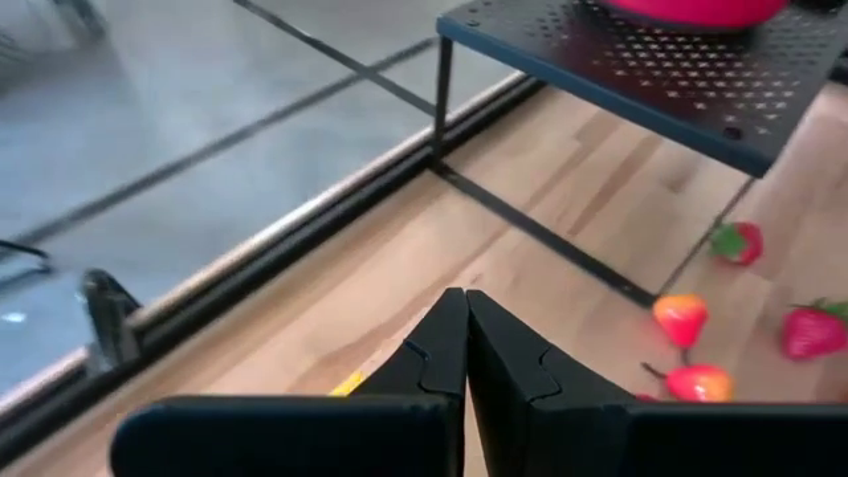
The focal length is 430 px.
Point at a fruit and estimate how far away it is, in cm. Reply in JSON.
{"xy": [679, 309], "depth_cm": 28.7}
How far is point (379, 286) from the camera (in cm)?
32.2
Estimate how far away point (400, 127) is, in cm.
182.3
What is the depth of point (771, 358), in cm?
29.3
